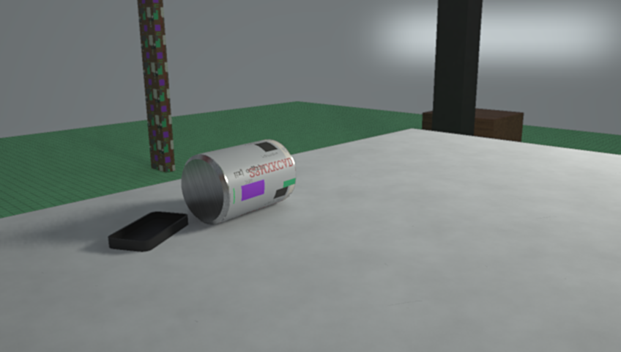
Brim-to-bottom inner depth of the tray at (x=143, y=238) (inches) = 0.3
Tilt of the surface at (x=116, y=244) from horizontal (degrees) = 90
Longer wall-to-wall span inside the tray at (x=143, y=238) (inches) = 3.1
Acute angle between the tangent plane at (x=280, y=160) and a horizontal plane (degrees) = 56
